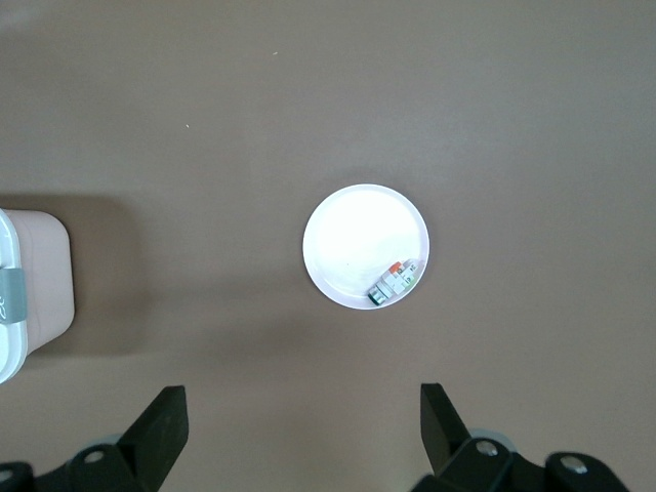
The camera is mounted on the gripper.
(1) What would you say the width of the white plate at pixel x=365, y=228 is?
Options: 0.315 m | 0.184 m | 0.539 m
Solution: 0.184 m
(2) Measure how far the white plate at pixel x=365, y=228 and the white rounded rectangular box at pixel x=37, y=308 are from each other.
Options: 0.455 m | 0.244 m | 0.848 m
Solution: 0.455 m
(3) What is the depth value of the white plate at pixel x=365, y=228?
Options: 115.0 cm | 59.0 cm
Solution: 59.0 cm
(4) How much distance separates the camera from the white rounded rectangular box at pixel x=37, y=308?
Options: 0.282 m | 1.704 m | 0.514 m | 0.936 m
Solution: 0.514 m
